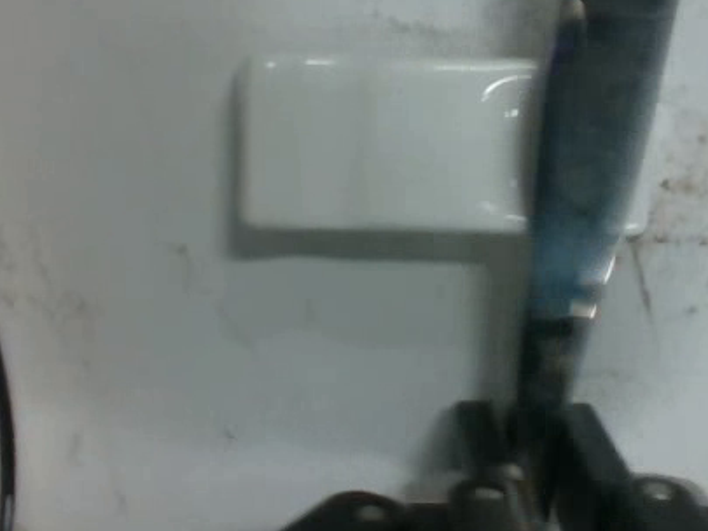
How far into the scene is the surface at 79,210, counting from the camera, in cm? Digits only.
19.8
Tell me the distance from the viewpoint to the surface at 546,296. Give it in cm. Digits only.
19.4
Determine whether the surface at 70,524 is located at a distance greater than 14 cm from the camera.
Yes.
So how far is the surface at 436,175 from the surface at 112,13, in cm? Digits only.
6.6
